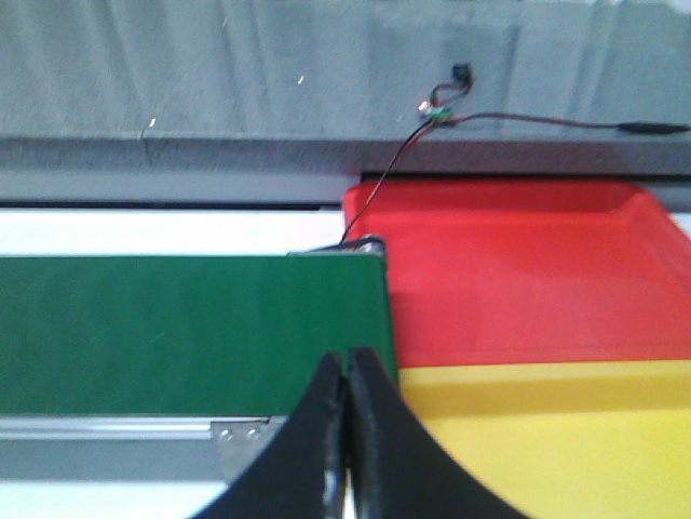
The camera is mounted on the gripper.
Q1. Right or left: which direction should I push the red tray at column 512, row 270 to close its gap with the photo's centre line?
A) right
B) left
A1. B

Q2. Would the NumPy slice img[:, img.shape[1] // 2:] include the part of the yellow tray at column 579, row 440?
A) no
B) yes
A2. B

